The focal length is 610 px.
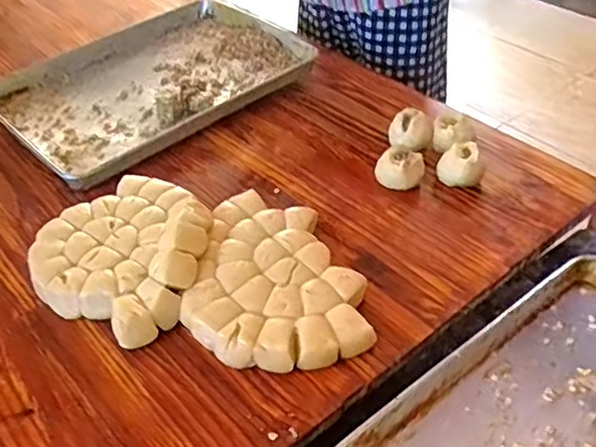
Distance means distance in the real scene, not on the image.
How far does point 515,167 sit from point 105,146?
29.17 inches

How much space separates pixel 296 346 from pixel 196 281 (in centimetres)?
17.0

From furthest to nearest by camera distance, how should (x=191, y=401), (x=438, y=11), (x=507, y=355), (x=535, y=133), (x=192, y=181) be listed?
(x=535, y=133) → (x=438, y=11) → (x=192, y=181) → (x=507, y=355) → (x=191, y=401)

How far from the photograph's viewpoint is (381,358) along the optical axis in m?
0.79

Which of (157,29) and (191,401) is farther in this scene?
(157,29)

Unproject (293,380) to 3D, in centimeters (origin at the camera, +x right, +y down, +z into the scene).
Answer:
(-0.6, 20.1, 77.7)

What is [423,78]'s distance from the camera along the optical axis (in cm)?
149.1

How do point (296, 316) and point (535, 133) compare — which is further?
point (535, 133)

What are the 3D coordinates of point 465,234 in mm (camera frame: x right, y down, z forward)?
(254, 18, 953)

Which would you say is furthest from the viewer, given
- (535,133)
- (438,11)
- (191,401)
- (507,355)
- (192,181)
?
(535,133)

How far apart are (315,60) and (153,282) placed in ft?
2.31

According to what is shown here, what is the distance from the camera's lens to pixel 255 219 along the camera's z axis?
928 millimetres

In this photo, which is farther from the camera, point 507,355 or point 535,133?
point 535,133

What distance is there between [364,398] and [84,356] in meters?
0.36

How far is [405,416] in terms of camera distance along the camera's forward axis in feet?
2.45

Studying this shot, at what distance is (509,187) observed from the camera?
1041 mm

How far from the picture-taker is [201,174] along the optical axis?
1120mm

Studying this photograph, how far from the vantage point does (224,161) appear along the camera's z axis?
3.690ft

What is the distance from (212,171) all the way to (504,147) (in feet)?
1.71

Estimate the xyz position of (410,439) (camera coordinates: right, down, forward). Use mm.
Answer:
(136, 262, 743)

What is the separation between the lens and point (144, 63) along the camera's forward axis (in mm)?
1381

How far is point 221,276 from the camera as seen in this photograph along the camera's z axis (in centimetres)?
84.0

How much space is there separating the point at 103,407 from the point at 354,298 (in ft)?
1.15
